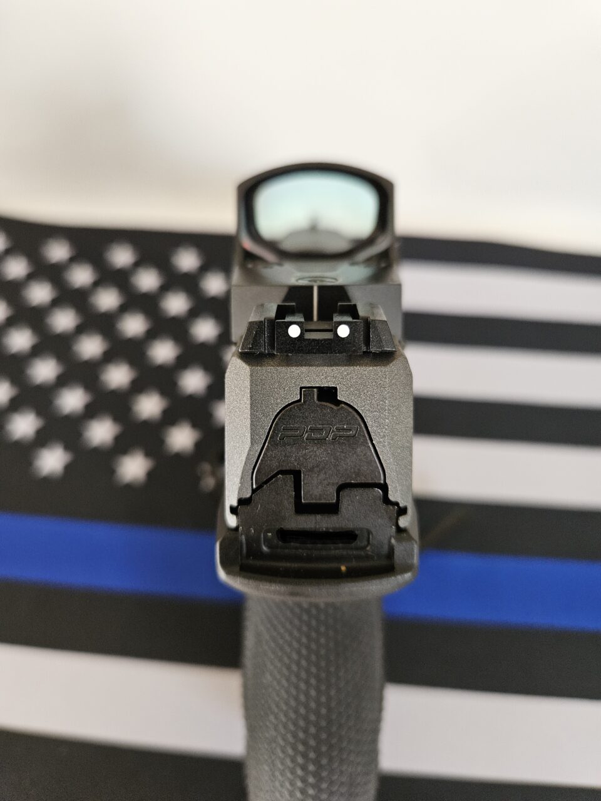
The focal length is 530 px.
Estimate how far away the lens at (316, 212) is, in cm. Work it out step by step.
Edges: (252, 212), (379, 212)
True size ≈ 2.5 cm
Size in the image = 379 - 252 = 127 px
Distance from the camera = focal length · true size / size in the image = 530 · 2.5 / 127 = 10.4 cm
